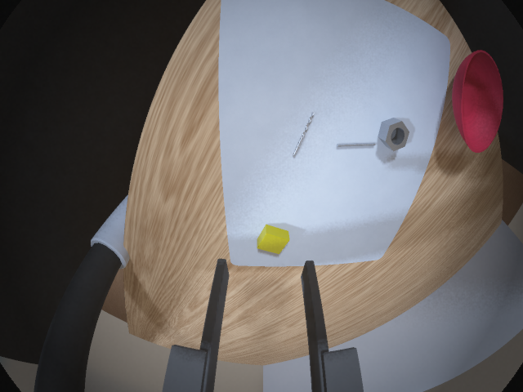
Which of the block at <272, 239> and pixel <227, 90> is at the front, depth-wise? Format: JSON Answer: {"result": "pixel <227, 90>"}
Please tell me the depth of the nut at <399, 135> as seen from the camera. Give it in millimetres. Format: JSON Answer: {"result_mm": 178}
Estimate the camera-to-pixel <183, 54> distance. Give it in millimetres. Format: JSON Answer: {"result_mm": 142}
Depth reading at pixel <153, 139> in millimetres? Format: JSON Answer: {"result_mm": 189}
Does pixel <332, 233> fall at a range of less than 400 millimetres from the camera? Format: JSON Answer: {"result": true}
